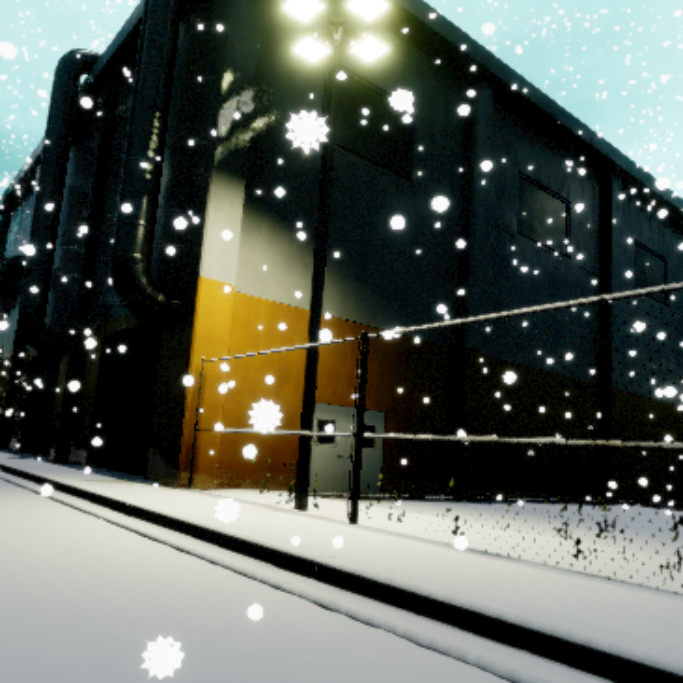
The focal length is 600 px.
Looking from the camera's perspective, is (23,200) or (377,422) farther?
(23,200)

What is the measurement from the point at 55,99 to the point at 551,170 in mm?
20583

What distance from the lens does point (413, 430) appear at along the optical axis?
62.7 ft

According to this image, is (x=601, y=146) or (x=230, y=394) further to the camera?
(x=601, y=146)

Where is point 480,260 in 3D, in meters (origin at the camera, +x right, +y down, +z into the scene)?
(4.84, -2.83, 21.42)

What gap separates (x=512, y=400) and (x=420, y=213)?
790cm

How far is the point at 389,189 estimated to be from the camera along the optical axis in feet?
63.7

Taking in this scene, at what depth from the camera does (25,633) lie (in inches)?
146

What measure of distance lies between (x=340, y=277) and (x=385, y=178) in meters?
3.97

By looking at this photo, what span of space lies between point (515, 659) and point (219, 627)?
2044 millimetres

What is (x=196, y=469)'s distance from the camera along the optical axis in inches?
533

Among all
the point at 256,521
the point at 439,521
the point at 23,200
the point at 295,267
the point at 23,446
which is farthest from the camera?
the point at 23,200

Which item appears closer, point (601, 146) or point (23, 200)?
point (601, 146)

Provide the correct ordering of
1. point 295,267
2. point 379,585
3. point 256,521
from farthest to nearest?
1. point 295,267
2. point 256,521
3. point 379,585

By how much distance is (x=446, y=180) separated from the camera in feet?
70.2

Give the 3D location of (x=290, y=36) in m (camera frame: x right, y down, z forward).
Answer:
(-1.51, -8.68, 17.32)

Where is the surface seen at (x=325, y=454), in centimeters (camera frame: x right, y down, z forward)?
(-49, 322, 1685)

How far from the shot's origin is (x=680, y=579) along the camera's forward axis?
6502 millimetres

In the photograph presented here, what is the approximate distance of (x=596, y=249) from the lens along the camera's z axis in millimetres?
28130

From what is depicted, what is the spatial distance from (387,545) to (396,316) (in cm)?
1244

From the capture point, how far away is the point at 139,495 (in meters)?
11.0

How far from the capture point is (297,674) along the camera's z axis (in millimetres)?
3451

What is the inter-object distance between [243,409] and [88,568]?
9319mm
